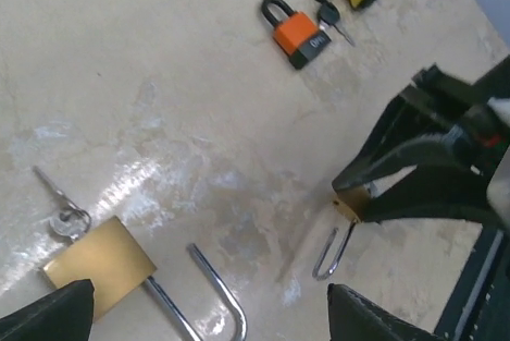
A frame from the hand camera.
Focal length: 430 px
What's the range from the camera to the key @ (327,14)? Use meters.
Estimated at 0.429 meters.
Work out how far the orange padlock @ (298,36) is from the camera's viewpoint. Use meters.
I'd say 0.384 meters.
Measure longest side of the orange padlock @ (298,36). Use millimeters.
It's about 72 millimeters long.
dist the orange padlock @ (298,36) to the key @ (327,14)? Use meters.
~0.073 meters
